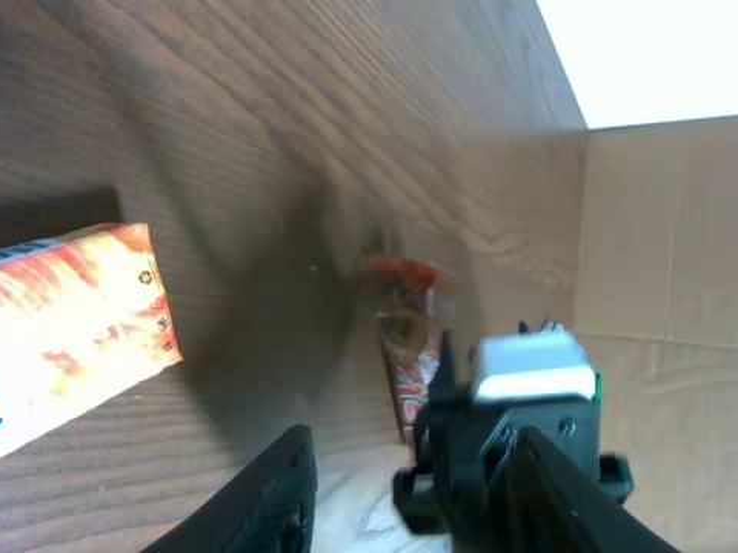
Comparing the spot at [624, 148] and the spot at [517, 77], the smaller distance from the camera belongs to the spot at [517, 77].
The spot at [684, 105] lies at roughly 81 cm from the camera.
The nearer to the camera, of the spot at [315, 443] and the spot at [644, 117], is the spot at [315, 443].
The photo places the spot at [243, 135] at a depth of 24 cm.
